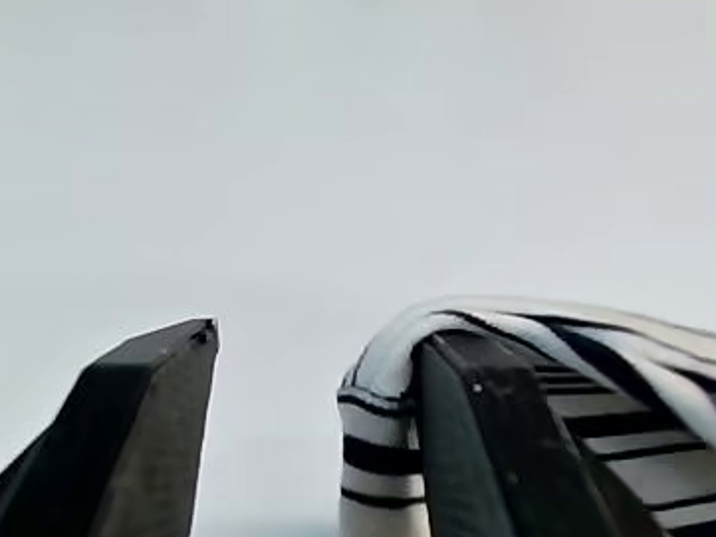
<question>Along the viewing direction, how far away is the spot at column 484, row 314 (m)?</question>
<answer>About 0.096 metres</answer>
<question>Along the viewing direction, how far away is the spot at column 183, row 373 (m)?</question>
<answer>About 0.078 metres</answer>
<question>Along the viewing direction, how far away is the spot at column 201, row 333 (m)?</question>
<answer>About 0.087 metres</answer>
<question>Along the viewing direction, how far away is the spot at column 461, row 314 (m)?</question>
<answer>About 0.093 metres</answer>
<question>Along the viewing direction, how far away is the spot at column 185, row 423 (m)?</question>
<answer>About 0.079 metres</answer>
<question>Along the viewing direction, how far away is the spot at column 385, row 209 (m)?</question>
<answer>About 0.213 metres</answer>
